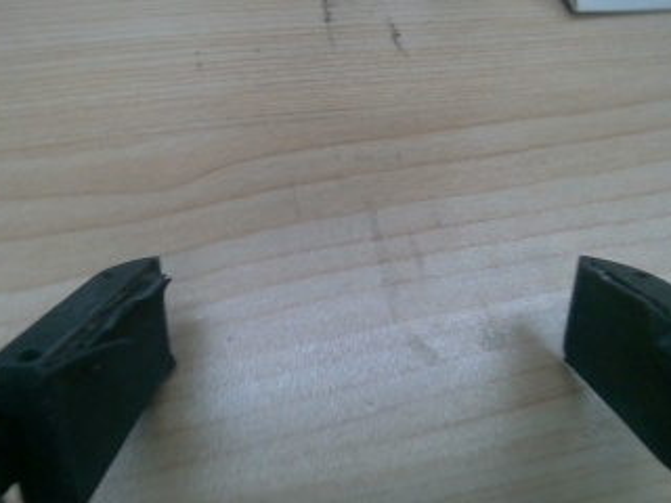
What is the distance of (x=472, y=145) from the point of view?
13.0cm

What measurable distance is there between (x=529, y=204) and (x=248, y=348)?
0.082m

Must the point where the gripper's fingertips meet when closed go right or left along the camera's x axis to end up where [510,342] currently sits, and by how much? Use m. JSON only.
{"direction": "right", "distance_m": 0.035}

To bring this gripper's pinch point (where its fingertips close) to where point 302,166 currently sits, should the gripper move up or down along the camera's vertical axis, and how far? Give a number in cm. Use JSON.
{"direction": "up", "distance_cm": 3.1}

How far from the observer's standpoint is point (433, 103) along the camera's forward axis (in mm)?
136

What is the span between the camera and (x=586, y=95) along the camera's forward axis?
0.465 feet

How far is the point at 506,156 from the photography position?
0.129m

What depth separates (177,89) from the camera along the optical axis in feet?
0.434

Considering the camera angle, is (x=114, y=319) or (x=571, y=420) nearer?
(x=114, y=319)

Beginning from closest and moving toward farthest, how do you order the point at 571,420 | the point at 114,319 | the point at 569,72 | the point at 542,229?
the point at 114,319
the point at 571,420
the point at 542,229
the point at 569,72

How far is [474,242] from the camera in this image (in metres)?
0.117

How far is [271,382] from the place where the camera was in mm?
98

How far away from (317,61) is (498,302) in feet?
0.293

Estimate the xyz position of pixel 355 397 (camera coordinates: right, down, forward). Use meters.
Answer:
(0.004, 0.031, 0.098)

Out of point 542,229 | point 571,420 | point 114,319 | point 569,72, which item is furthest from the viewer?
point 569,72

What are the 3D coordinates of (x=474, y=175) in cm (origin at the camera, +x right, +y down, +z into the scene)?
(3.8, -2.1, 12.6)

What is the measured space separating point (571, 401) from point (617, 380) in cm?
2.5

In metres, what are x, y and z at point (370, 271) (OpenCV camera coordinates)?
(0.008, 0.005, 0.111)

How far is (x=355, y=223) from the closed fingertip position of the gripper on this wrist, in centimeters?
1.5

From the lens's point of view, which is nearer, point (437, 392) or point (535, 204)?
point (437, 392)

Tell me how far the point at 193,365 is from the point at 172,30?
107 millimetres

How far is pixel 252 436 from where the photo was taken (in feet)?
0.304

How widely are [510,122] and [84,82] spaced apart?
12.6cm

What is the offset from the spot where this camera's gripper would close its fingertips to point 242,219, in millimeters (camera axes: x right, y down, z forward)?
(-29, -16, 1)

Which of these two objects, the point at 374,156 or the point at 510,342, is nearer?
the point at 510,342

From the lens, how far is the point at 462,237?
117 mm

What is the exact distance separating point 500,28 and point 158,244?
130 mm
